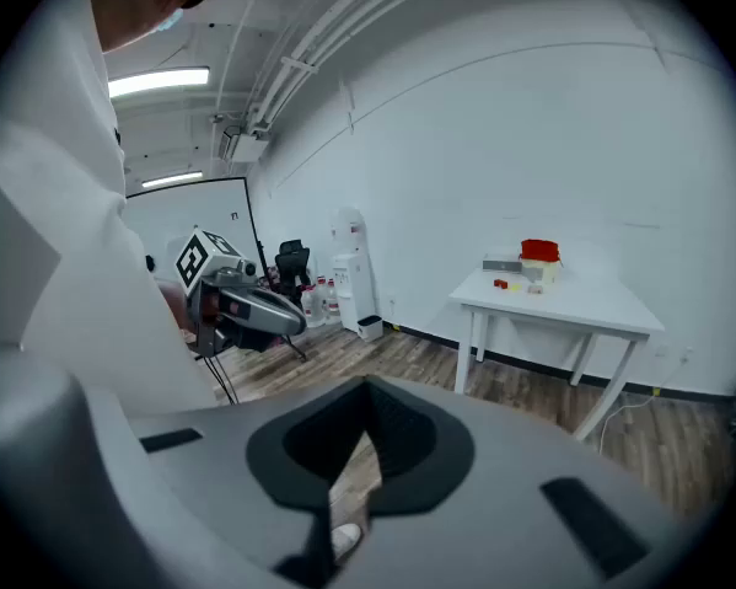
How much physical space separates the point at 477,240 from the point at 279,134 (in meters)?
3.31

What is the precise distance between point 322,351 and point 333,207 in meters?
1.59

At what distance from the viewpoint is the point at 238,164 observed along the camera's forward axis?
303.2 centimetres

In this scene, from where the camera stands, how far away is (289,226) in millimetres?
2929

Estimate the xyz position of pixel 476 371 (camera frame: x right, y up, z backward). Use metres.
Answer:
(0.808, -0.584, -1.230)

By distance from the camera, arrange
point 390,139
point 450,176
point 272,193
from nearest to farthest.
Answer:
point 450,176 < point 390,139 < point 272,193

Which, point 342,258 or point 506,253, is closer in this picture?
point 506,253

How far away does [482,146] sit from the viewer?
2.780 ft

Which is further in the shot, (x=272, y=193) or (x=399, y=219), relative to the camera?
(x=272, y=193)

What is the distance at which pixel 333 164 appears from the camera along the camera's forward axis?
174.6 cm

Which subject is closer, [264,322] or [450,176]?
[264,322]

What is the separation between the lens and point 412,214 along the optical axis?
138.5 centimetres

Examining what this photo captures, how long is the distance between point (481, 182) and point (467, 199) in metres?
0.14

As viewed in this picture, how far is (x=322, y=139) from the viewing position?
1705 millimetres

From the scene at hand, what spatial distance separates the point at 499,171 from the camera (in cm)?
85.0

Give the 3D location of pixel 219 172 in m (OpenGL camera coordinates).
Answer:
(-3.306, 2.684, -2.970)

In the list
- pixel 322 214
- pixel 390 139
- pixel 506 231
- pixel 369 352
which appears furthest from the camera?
pixel 322 214

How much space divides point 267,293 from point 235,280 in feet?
0.16

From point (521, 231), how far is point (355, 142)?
1.59 m

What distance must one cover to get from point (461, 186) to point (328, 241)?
1.66 meters

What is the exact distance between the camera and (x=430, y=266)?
4.739ft

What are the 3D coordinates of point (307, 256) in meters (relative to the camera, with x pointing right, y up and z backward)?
(-0.822, 0.518, -2.426)

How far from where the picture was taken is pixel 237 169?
3215 millimetres
